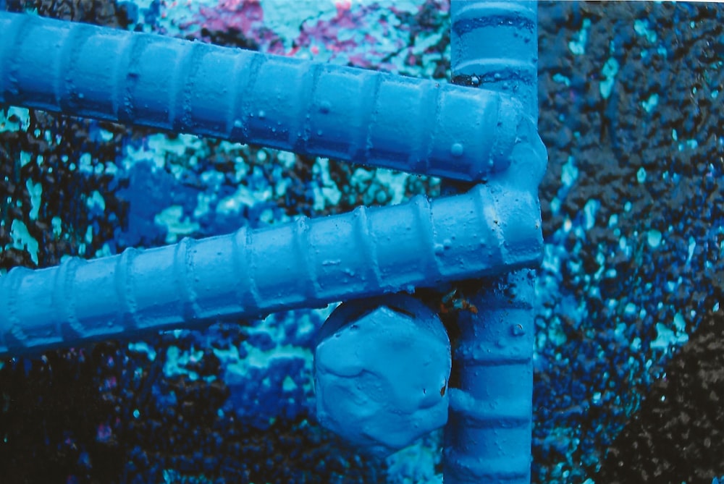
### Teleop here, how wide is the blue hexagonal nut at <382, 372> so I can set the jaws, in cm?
1.9 cm

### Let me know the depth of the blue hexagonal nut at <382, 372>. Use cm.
12.1 cm

